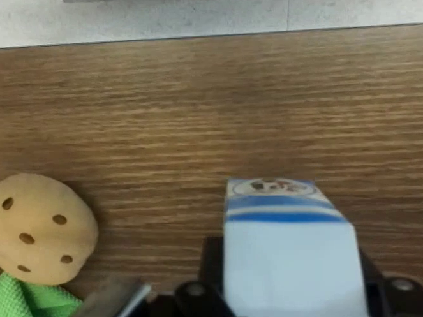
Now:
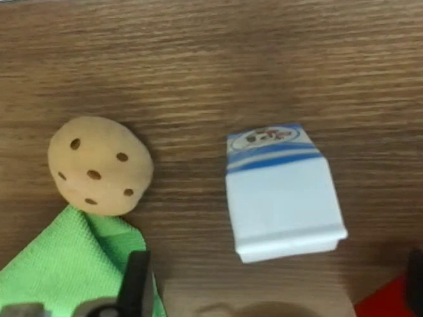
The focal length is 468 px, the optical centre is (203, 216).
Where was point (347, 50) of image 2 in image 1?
[310, 110]
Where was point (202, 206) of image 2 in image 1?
[154, 276]
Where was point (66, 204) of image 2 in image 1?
[0, 270]
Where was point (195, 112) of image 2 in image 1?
[147, 173]
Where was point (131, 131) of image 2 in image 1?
[74, 191]
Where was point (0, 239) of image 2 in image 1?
out of view
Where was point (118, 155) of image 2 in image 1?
[55, 218]
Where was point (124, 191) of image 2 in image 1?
[62, 258]
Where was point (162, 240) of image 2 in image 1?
hidden
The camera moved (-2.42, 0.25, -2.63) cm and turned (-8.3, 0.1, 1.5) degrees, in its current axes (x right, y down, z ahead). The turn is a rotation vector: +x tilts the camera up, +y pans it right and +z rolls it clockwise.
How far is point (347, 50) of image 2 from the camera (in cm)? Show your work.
Match in image 1: (310, 110)
Lens distortion: small
Corrected for the turn = (310, 110) rotated by (8.3, -0.1, -1.5) degrees = (310, 33)
Parallax in x = 310 − 347 = -37 px
Pixels from centre = 310 − 203 = 107 px
Depth = (focal length × move right − pixels from centre × move ahead) / parallax = (468 × (-2.42) − 107 × (-2.63)) / (-37) = (-1132.56 − (-281.41)) / (-37) = -851.15 / (-37) = 23.0 cm
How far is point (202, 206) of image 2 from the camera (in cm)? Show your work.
Match in image 1: (154, 276)
Lens distortion: small
Corrected for the turn = (154, 276) rotated by (8.3, -0.1, -1.5) degrees = (154, 209)
Parallax in x = 154 − 202 = -48 px
Pixels from centre = 154 − 203 = -49 px
Depth = (focal length × move right − pixels from centre × move ahead) / parallax = (468 × (-2.42) − (-49) × (-2.63)) / (-48) = (-1132.56 − 128.87) / (-48) = -1261.43 / (-48) = 26.3 cm
